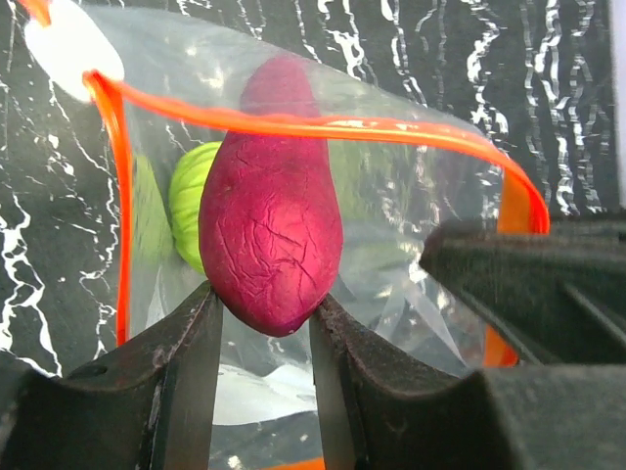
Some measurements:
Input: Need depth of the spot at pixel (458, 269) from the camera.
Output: Approximately 5.0 inches
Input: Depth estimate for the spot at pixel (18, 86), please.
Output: Approximately 10.6 inches
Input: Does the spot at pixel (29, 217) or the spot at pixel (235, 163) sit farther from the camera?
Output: The spot at pixel (29, 217)
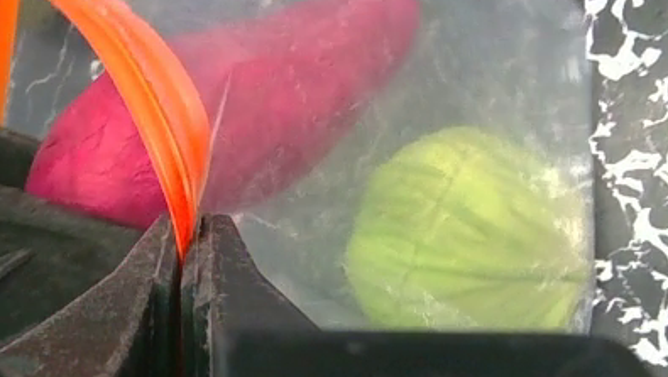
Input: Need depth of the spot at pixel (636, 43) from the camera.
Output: Approximately 13.7 inches
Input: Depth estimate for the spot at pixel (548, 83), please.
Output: Approximately 14.1 inches
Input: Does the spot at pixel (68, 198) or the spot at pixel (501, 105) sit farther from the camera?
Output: The spot at pixel (501, 105)
